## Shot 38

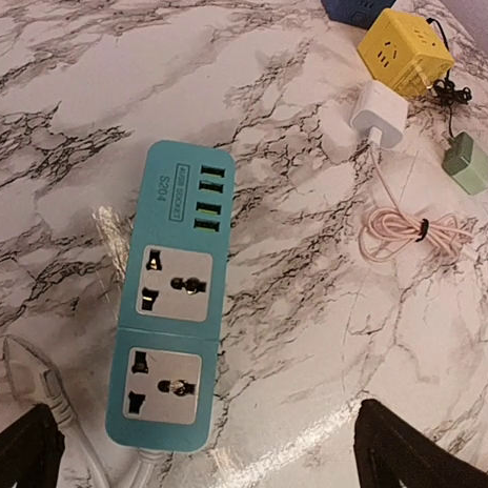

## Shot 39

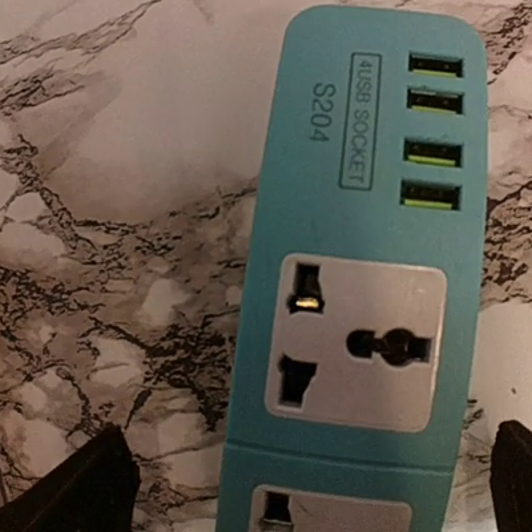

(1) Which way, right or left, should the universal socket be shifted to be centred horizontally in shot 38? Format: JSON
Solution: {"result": "right"}
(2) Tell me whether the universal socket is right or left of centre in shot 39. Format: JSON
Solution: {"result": "right"}
